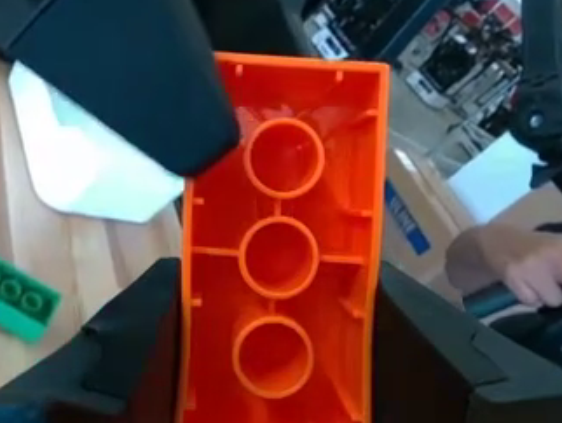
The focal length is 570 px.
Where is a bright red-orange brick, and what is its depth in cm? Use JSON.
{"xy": [283, 280], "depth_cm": 9.7}
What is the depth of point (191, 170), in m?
0.09
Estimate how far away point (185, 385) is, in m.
0.09
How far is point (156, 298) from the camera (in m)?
0.09
